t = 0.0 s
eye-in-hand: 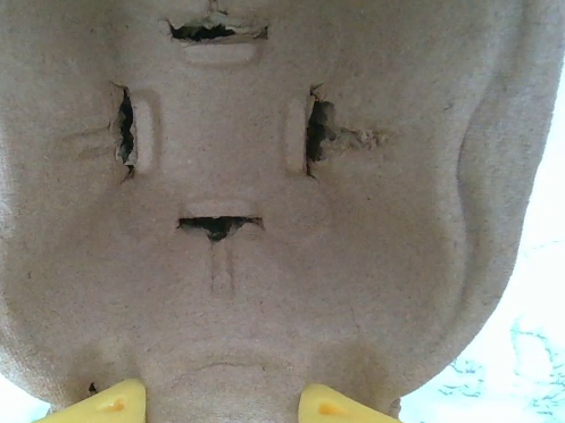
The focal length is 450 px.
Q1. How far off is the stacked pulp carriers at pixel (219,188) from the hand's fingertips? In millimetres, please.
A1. Distance from the fingertips to the stacked pulp carriers at pixel (219,188): 53 millimetres.

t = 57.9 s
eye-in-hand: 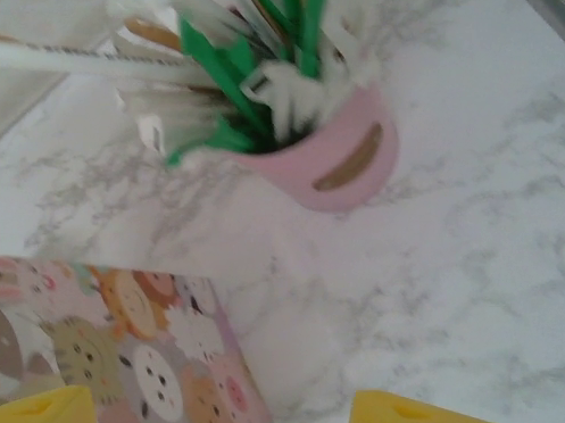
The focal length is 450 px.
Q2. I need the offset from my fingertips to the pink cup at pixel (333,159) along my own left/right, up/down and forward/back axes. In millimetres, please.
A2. The gripper-frame move from the fingertips to the pink cup at pixel (333,159) is 66 millimetres right, 1 millimetre up and 196 millimetres forward.

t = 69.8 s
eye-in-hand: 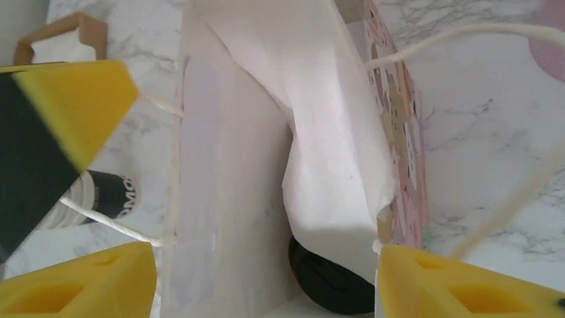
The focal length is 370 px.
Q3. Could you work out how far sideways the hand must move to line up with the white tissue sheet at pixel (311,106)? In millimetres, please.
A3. The arm's lateral step to align the jaws with the white tissue sheet at pixel (311,106) is 26 millimetres right.

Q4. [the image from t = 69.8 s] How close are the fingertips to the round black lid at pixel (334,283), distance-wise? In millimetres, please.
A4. From the fingertips, the distance to the round black lid at pixel (334,283) comes to 226 millimetres.

